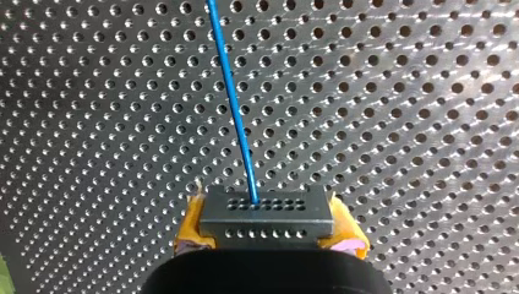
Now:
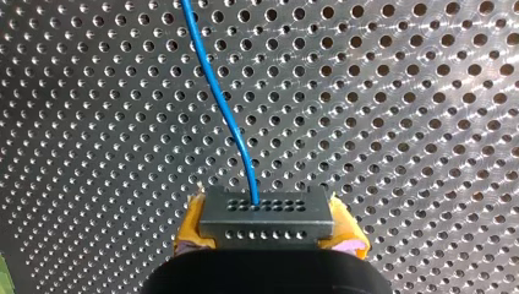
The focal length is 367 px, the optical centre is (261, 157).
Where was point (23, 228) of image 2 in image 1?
[25, 233]
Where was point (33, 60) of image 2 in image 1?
[36, 72]
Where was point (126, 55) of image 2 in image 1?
[126, 69]
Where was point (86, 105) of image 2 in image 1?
[87, 116]
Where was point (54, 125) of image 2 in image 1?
[56, 134]
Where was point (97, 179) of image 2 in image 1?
[97, 186]
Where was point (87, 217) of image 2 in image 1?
[87, 223]
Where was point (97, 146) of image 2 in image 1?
[98, 155]
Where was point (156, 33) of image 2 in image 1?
[154, 49]
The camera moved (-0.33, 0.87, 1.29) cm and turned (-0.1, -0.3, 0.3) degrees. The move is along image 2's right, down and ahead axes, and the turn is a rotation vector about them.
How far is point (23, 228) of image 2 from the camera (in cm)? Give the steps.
Same point in image 1: (25, 233)
Lens distortion: small
Without the rotation = (25, 233) rotated by (0.1, 0.3, -0.3) degrees = (28, 233)
Disparity in x = 28 − 23 = 5 px, too small to triangulate
Estimated depth ≈ 42.2 cm
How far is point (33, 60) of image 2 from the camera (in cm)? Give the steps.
Same point in image 1: (36, 72)
Lens distortion: small
Without the rotation = (36, 72) rotated by (0.1, 0.3, -0.3) degrees = (38, 73)
Disparity in y = 73 − 60 = 13 px
Pixels from centre = 73 − 157 = -84 px
Depth = (focal length × move down − pixels from centre × move ahead) / disparity = (367 × 0.87 − (-84) × 1.29) / 13 = (319.29 − (-108.36)) / 13 = 427.65 / 13 = 32.9 cm
